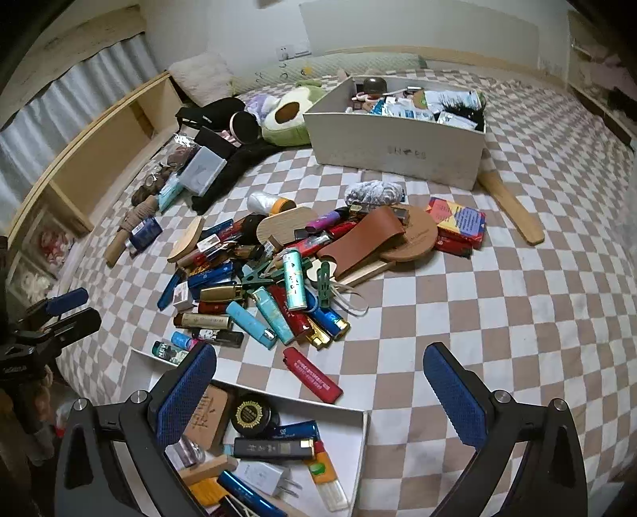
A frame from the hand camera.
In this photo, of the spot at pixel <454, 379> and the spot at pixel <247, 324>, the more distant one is the spot at pixel <247, 324>.
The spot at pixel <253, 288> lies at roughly 0.319 m from the camera.
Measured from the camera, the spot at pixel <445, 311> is 0.248 m away.
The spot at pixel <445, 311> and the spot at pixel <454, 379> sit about 0.191 m from each other.
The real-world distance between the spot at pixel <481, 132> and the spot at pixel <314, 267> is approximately 0.310 m.
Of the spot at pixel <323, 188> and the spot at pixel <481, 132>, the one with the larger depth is the spot at pixel <323, 188>.
